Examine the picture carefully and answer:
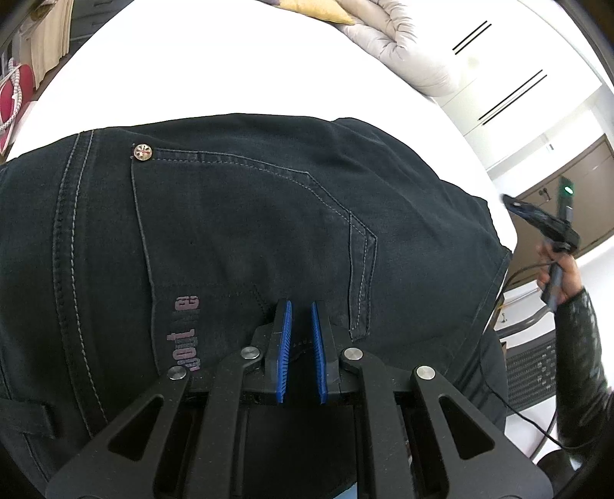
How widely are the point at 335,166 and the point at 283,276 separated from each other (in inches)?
4.04

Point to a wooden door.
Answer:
(591, 185)

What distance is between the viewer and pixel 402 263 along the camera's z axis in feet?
0.584

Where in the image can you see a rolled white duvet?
(399, 49)

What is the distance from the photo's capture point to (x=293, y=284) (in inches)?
5.25

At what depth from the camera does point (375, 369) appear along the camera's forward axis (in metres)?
0.072

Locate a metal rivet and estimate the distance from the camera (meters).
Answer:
(142, 151), 0.112 meters

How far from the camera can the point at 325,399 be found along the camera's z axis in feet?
0.220

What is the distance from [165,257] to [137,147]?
74 mm

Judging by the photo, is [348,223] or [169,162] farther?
[348,223]

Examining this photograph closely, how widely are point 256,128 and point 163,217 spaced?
0.313 feet

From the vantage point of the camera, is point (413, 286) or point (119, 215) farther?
point (413, 286)

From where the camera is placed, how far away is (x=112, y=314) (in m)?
0.084

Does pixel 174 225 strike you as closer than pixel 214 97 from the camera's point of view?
Yes

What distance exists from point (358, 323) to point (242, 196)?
107mm

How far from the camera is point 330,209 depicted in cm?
16.1

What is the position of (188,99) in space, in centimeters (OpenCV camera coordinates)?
(-10.2, -13.4, 16.3)

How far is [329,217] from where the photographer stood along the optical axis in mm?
158

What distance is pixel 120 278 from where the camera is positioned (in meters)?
0.092

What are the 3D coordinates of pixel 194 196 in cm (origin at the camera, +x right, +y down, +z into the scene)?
(-6.0, -3.0, 12.1)
